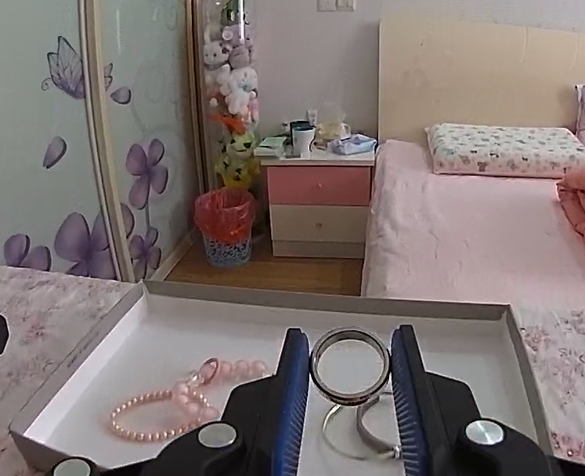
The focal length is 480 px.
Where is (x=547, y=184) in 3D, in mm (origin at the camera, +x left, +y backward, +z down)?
(-893, -1532, -185)

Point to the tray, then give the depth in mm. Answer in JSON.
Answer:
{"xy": [512, 343], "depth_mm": 329}

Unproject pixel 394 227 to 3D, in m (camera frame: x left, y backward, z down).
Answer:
(-0.281, -1.319, -0.030)

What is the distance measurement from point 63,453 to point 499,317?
0.328m

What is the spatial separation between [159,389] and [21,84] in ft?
3.758

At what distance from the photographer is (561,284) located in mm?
984

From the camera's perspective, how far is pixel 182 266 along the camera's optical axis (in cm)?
209.0

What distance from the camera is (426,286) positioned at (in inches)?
40.74

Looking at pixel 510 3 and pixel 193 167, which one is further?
pixel 193 167

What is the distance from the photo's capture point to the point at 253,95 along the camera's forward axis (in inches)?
81.69

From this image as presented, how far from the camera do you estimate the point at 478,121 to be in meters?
1.988

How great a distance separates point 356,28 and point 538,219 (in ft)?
4.007

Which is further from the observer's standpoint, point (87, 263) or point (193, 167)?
point (193, 167)

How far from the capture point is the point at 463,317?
1.208 feet

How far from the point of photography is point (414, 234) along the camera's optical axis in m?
1.272

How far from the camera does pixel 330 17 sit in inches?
79.23

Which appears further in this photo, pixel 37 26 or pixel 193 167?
pixel 193 167

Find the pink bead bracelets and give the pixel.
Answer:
(175, 402)

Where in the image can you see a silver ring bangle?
(349, 367)

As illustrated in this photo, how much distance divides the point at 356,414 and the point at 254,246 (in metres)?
1.939
